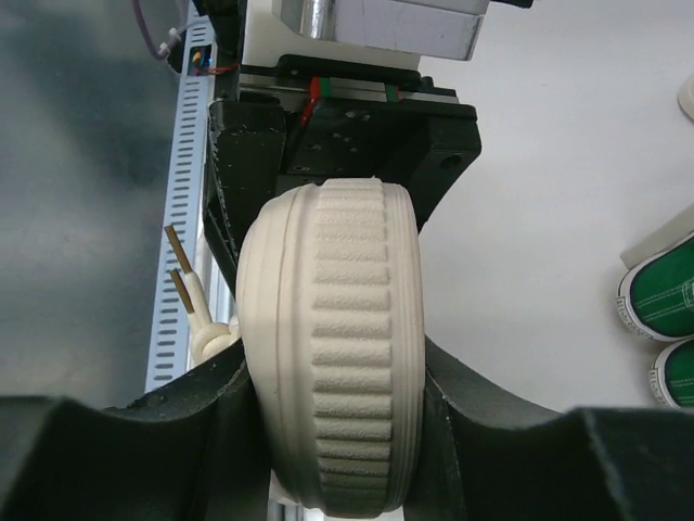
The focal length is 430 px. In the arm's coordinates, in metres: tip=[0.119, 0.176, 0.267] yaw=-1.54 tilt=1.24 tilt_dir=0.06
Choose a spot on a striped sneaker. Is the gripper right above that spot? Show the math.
Striped sneaker: pixel (670, 375)
Where the gripper would land: (336, 321)
Gap right in the image ~ 0.241 m
Gap up in the image ~ 0.003 m
Image right, in the arm's axes = (cos(yaw), sin(yaw)) = (cos(-1.54), sin(-1.54)) = (0.031, -1.000)
Image up, in the arm's axes = (-sin(yaw), cos(yaw)) = (1.000, 0.031)
Move = gap right * image right + gap up * image up = 0.241 * (0.031, -1.000) + 0.003 * (1.000, 0.031) = (0.010, -0.241) m
Goal = tip + move = (0.119, 0.176) + (0.010, -0.241) = (0.129, -0.065) m
Length of the move = sqrt(0.010**2 + (-0.241)**2) = 0.241 m
Lined up (within 0.02 m)? 0.241 >= 0.02, so no
